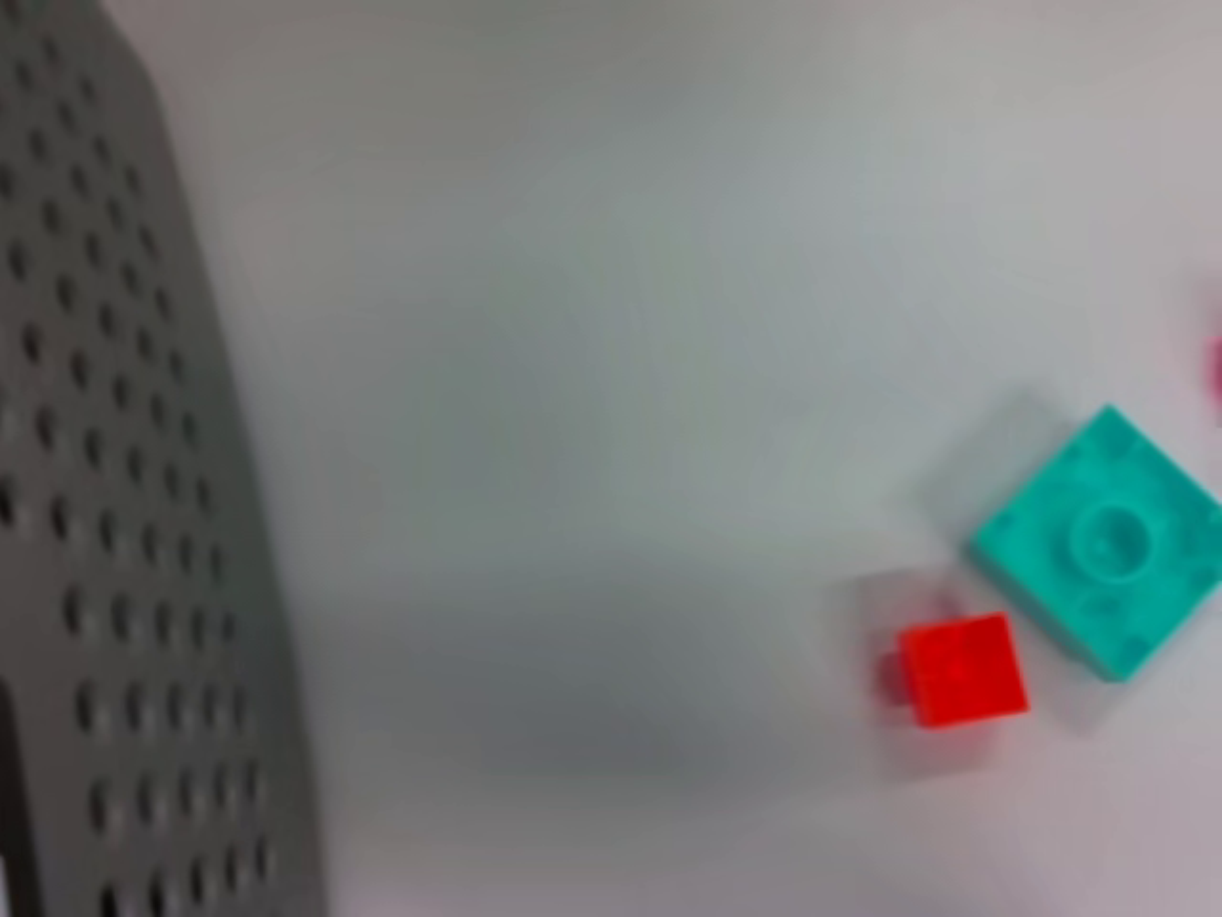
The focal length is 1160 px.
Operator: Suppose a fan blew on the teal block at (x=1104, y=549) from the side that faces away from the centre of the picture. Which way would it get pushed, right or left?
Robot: Left.
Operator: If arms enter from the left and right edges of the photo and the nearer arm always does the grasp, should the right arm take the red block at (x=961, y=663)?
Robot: Yes.
